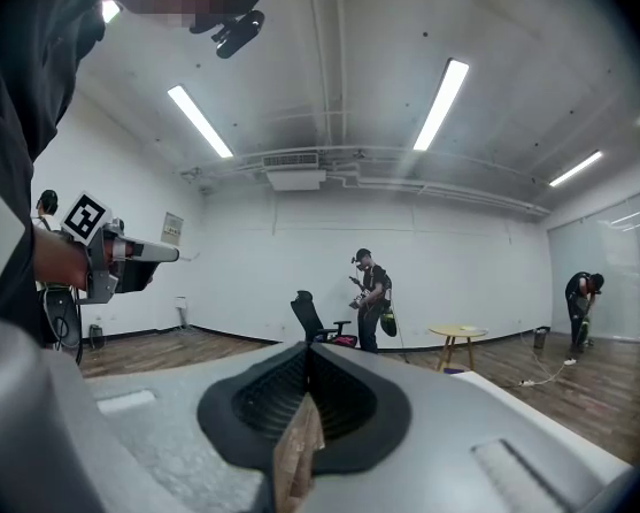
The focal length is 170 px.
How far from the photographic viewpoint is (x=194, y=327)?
9.004 ft

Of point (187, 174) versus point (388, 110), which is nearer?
point (388, 110)

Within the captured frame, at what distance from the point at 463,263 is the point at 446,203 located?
1114 mm

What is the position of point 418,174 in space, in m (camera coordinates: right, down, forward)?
(1.722, -1.430, 2.691)

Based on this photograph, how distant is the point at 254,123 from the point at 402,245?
2.845 meters

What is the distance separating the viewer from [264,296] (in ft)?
9.005

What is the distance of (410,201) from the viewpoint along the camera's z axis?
279.7cm

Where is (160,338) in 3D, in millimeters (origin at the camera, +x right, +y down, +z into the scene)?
(-2456, 1262, 1935)

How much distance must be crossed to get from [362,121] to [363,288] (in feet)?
7.689

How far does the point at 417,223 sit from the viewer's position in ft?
8.926

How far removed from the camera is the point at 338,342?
175.5 centimetres

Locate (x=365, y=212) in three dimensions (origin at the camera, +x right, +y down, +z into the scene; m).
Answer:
(0.766, -0.736, 2.833)

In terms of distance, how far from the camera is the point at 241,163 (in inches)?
98.53

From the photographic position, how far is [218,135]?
5.262ft

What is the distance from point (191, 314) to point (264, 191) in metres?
2.769

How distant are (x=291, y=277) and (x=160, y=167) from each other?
284.6 cm

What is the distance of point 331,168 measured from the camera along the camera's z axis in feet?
8.078

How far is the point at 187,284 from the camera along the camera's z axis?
2.838 m

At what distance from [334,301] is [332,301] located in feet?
0.116

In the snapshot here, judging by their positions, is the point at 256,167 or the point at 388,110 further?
the point at 256,167

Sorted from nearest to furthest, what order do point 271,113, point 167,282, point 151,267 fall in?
point 151,267 < point 271,113 < point 167,282

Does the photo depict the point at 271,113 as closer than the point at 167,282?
Yes

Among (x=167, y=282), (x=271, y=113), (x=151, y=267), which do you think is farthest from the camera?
(x=167, y=282)
